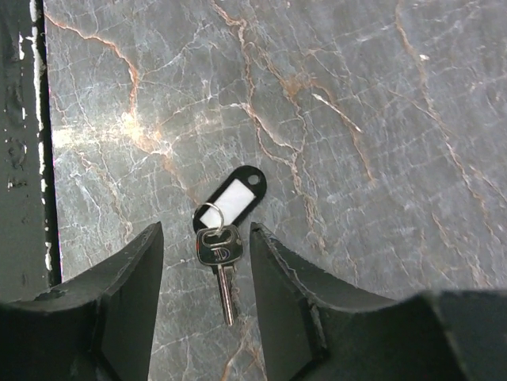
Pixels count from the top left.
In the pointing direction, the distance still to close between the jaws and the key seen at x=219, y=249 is 8 mm.
